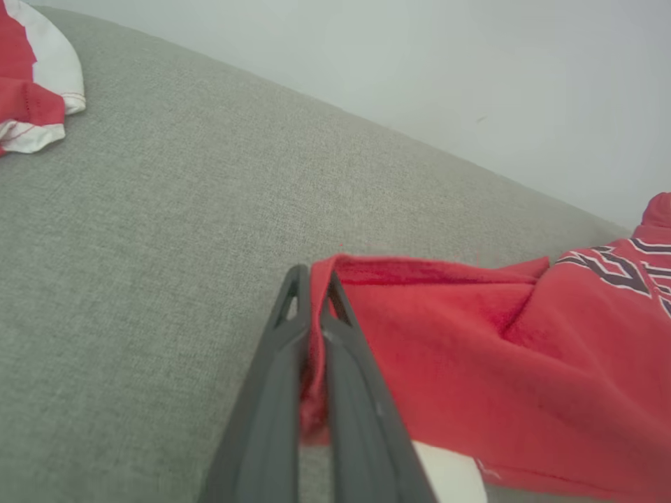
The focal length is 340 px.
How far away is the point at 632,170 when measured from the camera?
0.56 m

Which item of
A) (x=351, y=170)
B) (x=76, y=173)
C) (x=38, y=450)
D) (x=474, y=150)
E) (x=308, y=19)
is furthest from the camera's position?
(x=474, y=150)

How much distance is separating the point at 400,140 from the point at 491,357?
0.776 ft

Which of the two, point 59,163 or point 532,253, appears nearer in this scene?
point 59,163

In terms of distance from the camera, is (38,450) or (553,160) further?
(553,160)

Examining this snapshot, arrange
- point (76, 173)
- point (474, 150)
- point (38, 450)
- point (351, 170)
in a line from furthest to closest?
point (474, 150), point (351, 170), point (76, 173), point (38, 450)

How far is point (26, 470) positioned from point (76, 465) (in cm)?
1.5

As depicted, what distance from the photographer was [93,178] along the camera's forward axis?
0.17m

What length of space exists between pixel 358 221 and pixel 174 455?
0.16m

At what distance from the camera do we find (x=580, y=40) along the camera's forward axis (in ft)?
1.46

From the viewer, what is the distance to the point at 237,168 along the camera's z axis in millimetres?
210

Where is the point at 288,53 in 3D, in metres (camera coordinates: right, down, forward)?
(-0.065, -0.273, 0.466)

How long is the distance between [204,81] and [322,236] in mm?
177

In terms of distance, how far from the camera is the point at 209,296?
5.90 inches

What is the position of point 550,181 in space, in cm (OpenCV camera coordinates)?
(34.8, -11.4, 58.4)

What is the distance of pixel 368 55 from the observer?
0.47 meters

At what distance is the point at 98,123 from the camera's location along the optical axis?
0.19 m

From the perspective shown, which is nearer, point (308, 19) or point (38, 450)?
point (38, 450)

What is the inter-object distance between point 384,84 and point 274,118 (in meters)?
0.28

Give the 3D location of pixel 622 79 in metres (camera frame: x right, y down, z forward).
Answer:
(0.377, -0.227, 0.473)

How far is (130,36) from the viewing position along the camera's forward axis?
0.29 m

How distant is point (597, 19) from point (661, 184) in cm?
30.5

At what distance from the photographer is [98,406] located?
0.11 metres
